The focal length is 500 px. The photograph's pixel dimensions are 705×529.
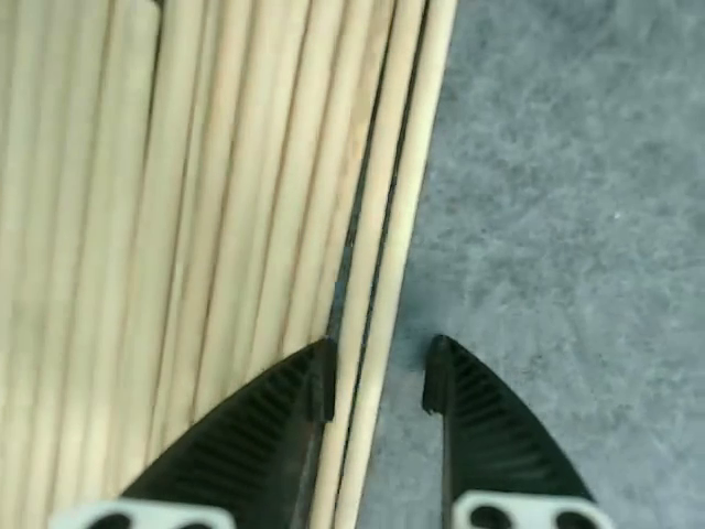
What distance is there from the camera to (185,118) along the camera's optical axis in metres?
0.122

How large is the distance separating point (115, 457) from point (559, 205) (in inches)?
5.33

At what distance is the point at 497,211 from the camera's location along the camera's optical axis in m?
0.124

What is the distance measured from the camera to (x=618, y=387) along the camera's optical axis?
0.442ft

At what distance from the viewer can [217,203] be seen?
0.405ft

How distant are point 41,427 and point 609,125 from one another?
0.166 m

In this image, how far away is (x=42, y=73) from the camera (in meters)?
0.122

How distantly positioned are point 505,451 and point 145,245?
9.6 centimetres

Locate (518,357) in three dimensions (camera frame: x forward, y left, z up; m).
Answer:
(0.132, -0.040, -0.025)

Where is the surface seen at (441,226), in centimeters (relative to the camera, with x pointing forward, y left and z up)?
(12.5, -1.9, 1.0)

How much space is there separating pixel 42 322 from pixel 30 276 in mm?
12

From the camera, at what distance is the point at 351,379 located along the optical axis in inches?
5.25

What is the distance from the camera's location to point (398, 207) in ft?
0.405

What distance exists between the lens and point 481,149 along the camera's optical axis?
121 mm

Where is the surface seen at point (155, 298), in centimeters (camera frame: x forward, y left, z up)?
(12.8, 5.4, -0.9)

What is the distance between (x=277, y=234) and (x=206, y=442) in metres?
0.053

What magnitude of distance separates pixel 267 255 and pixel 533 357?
0.247 feet

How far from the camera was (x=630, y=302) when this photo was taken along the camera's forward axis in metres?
0.130
